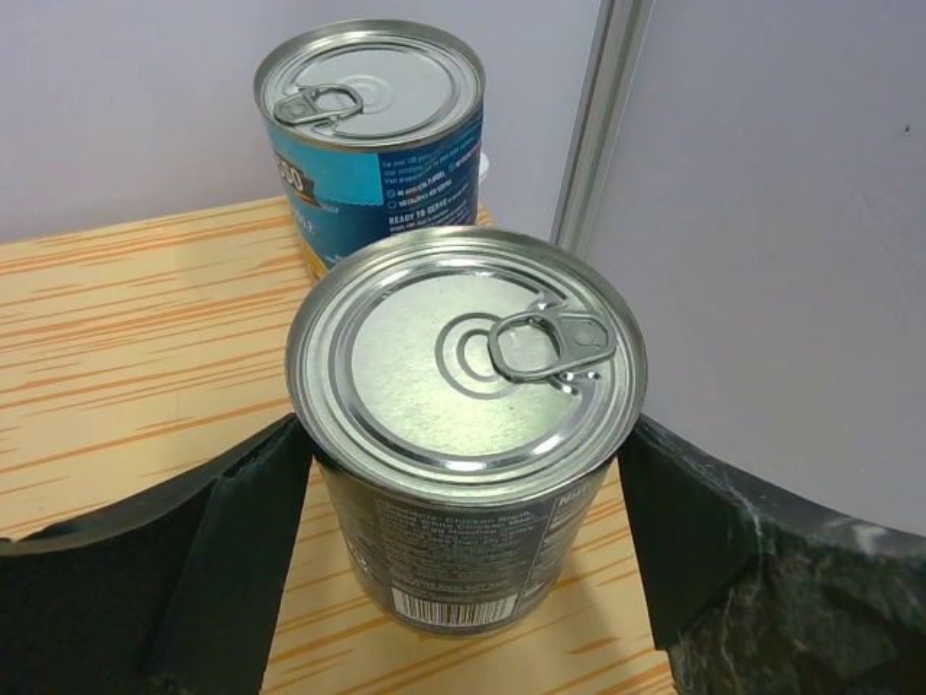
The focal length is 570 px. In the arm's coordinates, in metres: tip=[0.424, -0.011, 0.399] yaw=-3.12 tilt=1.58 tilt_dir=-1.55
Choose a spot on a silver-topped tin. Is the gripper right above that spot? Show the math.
Silver-topped tin: at (468, 365)
Spot straight below the gripper: (465, 424)
Offset right in the image ≈ 0.000 m
Offset up in the image ≈ -0.002 m
Image right, in the arm's axes = (cos(yaw), sin(yaw)) = (cos(-3.12), sin(-3.12)) = (-1.000, -0.022)
Image up, in the arm's axes = (-sin(yaw), cos(yaw)) = (0.022, -1.000)
Move = offset right × image right + offset up × image up = 0.000 × (-1.000, -0.022) + (-0.002) × (0.022, -1.000) = (0.000, 0.002) m
Goal = tip + move = (0.424, -0.011) + (0.000, 0.002) = (0.424, -0.009) m
Length of the move = √(0.000² + 0.002²) = 0.002 m
Lined up (within 0.02 m)? 0.002 < 0.02, so yes
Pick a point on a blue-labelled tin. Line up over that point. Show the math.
Blue-labelled tin: at (371, 102)
Spot straight below the gripper: (465, 424)
Offset right in the image ≈ -0.037 m
Offset up in the image ≈ 0.130 m
Image right, in the arm's axes = (cos(yaw), sin(yaw)) = (cos(-3.12), sin(-3.12)) = (-1.000, -0.022)
Image up, in the arm's axes = (-sin(yaw), cos(yaw)) = (0.022, -1.000)
Move = offset right × image right + offset up × image up = -0.037 × (-1.000, -0.022) + 0.130 × (0.022, -1.000) = (0.040, -0.129) m
Goal = tip + move = (0.424, -0.011) + (0.040, -0.129) = (0.464, -0.140) m
Length of the move = √(0.040² + (-0.129)²) = 0.135 m
Already lined up (within 0.02 m)? 0.135 ≥ 0.02, so no
